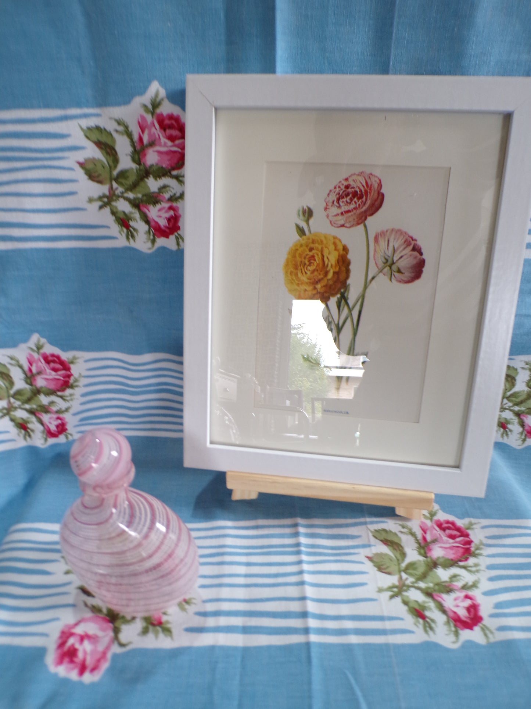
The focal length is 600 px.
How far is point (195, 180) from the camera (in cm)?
41.3
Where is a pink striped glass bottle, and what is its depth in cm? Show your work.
Position in the image: (124, 533)
Endpoints: (81, 436), (159, 611)
Size in pixels = √((159 - 81)² + (611 - 436)²) = 192 px
Actual size ≈ 11.6 cm
Distance = focal length · actual size / size in pixels = 600 · 11.6 / 192 = 36.2 cm
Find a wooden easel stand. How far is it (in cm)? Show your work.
Position in the image: (330, 491)
Endpoints: (226, 480), (432, 503)
Size in pixels = √((432 - 226)² + (503 - 480)²) = 207 px
Actual size ≈ 15.2 cm
Distance = focal length · actual size / size in pixels = 600 · 15.2 / 207 = 44.1 cm
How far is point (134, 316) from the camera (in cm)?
48.6
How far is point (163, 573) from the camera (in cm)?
37.3
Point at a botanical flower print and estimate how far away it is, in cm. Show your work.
Position in the image: (333, 260)
Endpoints: (337, 388), (372, 173)
Size in pixels = √((372 - 337)² + (388 - 173)²) = 218 px
Actual size ≈ 15.0 cm
Distance = focal length · actual size / size in pixels = 600 · 15.0 / 218 = 41.3 cm
